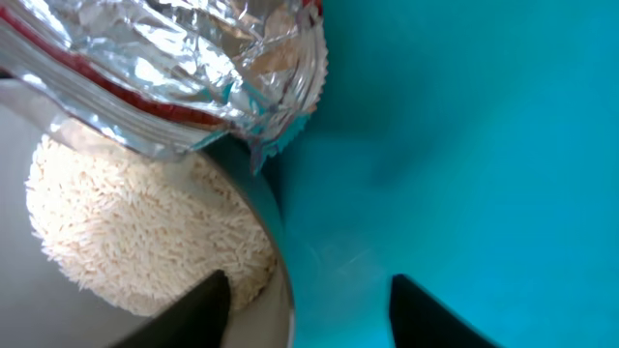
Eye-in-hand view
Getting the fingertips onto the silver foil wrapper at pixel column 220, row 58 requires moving 1.9 centimetres left, 6.5 centimetres up and 0.1 centimetres forward.
